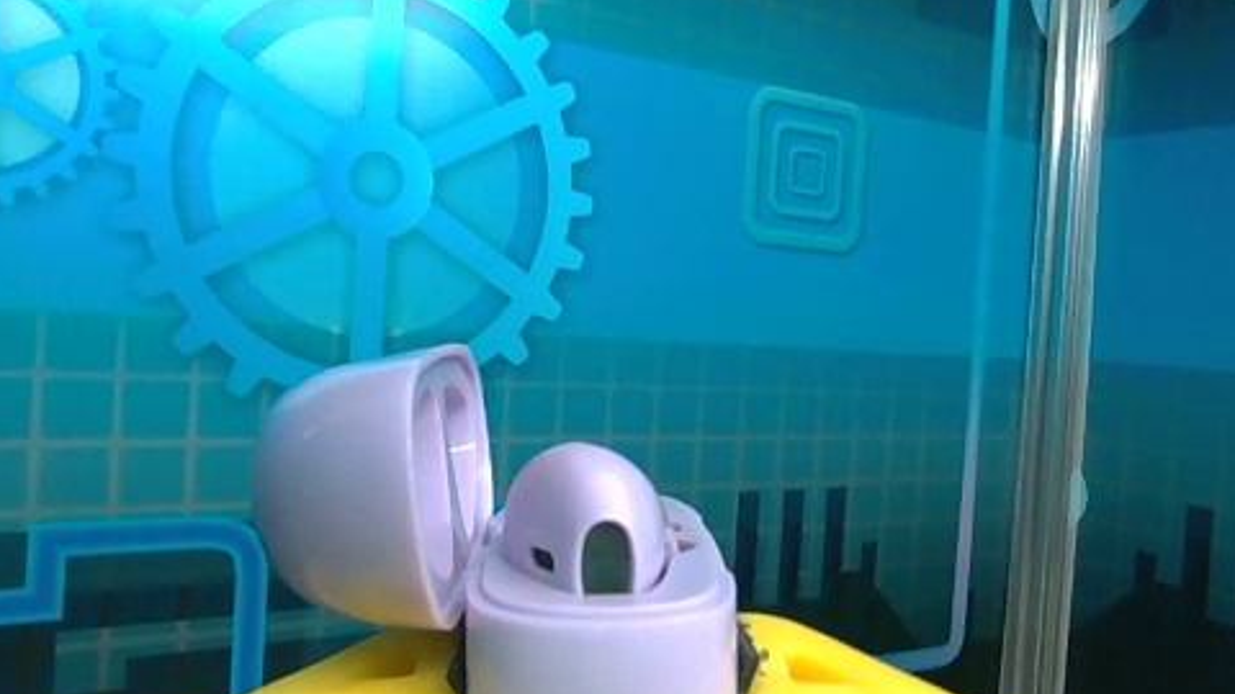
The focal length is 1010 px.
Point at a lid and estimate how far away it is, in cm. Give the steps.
Pixel: (371, 469)
Edges: (374, 363), (374, 623)
Span in the image = 623 - 363 = 260 px
Physical span: about 1.9 cm
Depth = focal length * physical span / span in the image = 1010 * 1.9 / 260 = 7.4 cm
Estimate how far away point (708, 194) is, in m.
0.709
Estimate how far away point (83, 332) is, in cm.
51.4
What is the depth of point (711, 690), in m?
0.069
